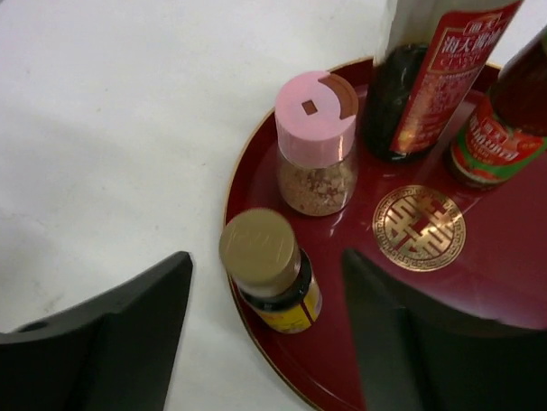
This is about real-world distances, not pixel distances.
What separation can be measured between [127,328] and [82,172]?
288 mm

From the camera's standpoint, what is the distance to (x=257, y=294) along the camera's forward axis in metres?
0.167

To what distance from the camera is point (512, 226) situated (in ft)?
0.877

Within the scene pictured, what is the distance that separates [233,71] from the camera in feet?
1.152

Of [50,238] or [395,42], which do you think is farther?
[50,238]

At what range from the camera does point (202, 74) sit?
1.162 ft

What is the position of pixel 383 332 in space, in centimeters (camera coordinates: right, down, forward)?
(2.8, 3.2, 8.9)

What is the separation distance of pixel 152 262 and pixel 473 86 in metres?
0.314

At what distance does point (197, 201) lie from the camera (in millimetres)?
307

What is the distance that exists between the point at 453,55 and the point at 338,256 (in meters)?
0.156

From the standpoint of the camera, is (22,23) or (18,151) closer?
(18,151)

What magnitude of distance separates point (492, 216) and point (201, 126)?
258mm

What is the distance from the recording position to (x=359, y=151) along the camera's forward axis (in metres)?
0.302

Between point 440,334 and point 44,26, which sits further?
point 44,26

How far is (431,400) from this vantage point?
64 mm

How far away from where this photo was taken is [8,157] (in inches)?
13.58

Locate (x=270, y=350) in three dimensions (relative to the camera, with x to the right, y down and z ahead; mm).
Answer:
(-2, 99, 240)
